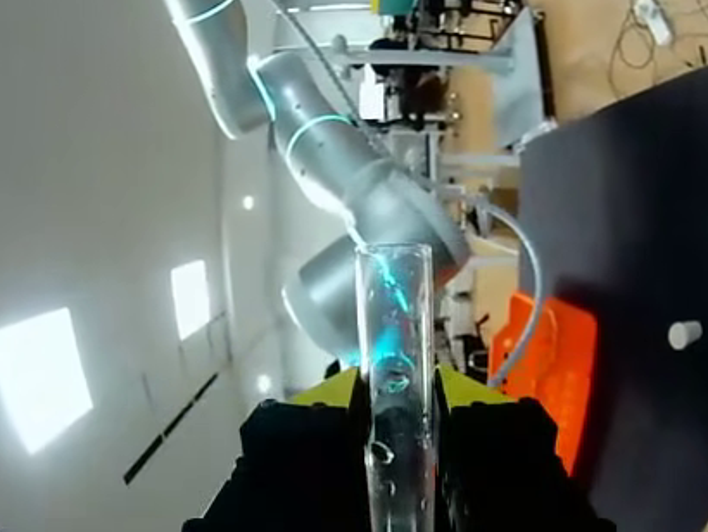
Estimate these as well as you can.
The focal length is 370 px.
camera depth of the test tube seen at <394, 310>: 0.10 meters
the spot at <228, 237> range from camera: 3.77 meters
deeper object, the spot at <211, 194> vs the spot at <313, 365>: The spot at <313, 365>
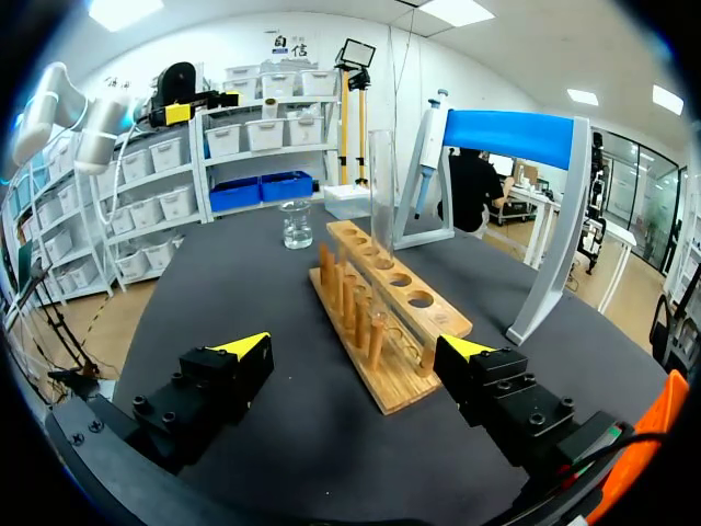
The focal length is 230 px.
camera depth of the pipette seen at <429, 144>: 0.32 meters
the spot at <494, 241> range from camera: 2.32 meters
deeper object, the spot at <459, 434> vs the spot at <330, 193>: The spot at <330, 193>
